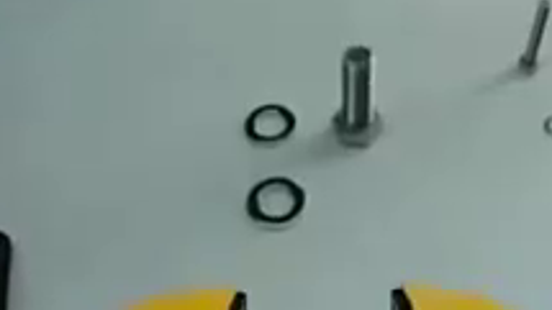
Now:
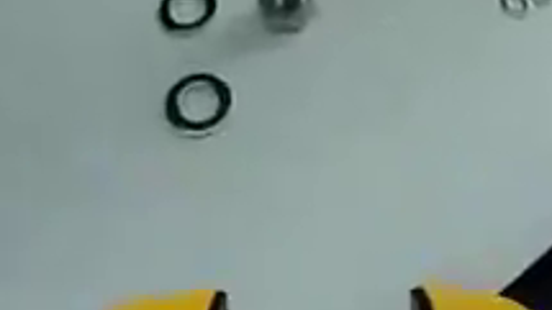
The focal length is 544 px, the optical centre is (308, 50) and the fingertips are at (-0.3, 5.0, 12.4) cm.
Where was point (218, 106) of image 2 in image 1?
[293, 205]
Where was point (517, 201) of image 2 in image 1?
[551, 292]
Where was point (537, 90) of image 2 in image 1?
out of view
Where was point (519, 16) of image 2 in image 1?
out of view
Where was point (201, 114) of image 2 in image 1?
[278, 210]
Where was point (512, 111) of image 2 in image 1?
[550, 216]
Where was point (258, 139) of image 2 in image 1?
[327, 235]
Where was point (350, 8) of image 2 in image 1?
[414, 128]
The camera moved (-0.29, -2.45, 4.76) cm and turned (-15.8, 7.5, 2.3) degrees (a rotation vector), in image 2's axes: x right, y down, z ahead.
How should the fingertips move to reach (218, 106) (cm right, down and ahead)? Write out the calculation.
In image 1: (293, 205)
Lens distortion: too large to triangulate
Depth by eye ≈ 28.3 cm
Right of the camera = (x - centre x) × depth / focal length = (218 - 308) × 28.3 / 544 = -4.7 cm
Down from the camera = (y - centre y) × depth / focal length = (106 - 50) × 28.3 / 544 = 2.9 cm
Offset = (right, down, depth) - fingertips = (-4.7, 2.9, 28.3) - (-0.3, 5.0, 12.4) = (-4.4, -2.1, 15.9) cm
If I closed now, would that point be between the fingertips? no
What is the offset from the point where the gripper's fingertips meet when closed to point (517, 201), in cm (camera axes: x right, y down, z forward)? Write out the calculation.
In image 1: (551, 292)
Lens distortion: too large to triangulate
Depth by eye ≈ 25.7 cm
Right of the camera ≈ 10.7 cm
Down from the camera ≈ 7.7 cm
Offset = (right, down, depth) - fingertips = (10.7, 7.7, 25.7) - (-0.3, 5.0, 12.4) = (11.0, 2.7, 13.3) cm
If I closed now, would that point be between the fingertips? no
